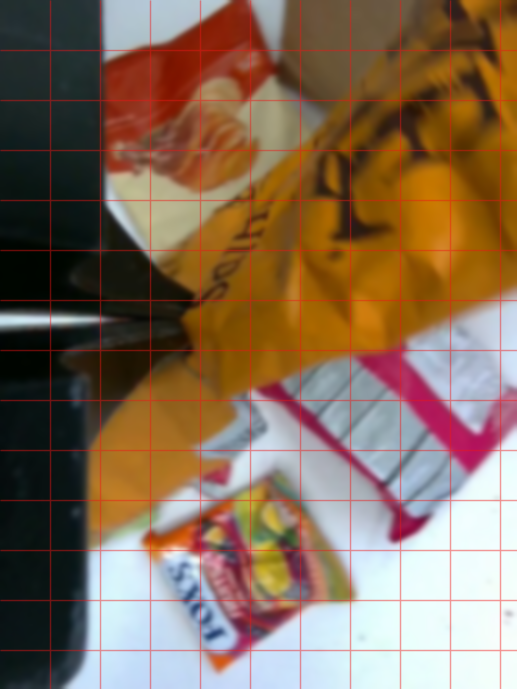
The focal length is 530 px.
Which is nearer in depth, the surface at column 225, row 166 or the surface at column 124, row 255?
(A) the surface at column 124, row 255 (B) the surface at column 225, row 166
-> (A)
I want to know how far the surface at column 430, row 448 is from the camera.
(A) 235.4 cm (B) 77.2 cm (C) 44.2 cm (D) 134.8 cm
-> (C)
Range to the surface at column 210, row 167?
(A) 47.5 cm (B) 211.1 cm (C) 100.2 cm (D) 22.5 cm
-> (A)
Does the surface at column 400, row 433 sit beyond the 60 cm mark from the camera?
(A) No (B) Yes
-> (A)
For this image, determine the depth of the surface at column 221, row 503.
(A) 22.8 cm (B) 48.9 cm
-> (B)
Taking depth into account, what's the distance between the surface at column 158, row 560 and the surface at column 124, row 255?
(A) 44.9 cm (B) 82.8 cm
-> (A)
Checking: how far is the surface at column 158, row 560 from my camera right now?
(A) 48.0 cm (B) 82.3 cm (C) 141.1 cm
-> (A)
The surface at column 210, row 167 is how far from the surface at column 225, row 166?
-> 1.4 cm
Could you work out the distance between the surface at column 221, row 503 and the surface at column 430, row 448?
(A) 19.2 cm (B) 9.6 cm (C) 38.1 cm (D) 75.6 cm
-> (A)
